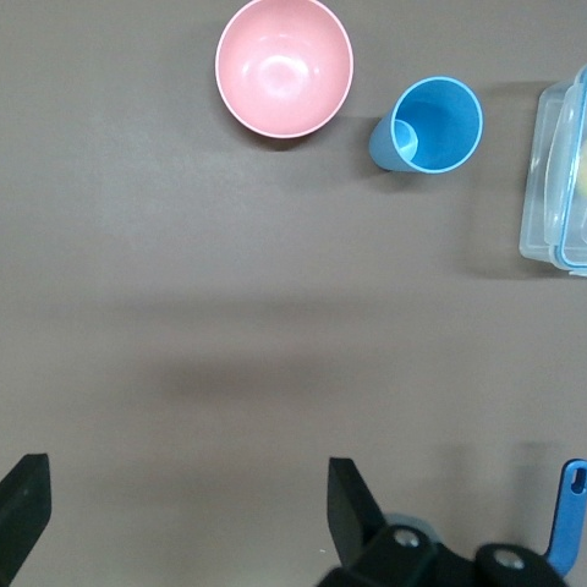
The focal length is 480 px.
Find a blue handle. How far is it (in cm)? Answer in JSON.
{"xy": [566, 517], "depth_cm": 50.3}
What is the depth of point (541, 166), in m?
0.52
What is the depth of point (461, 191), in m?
0.54
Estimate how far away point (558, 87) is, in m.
0.51
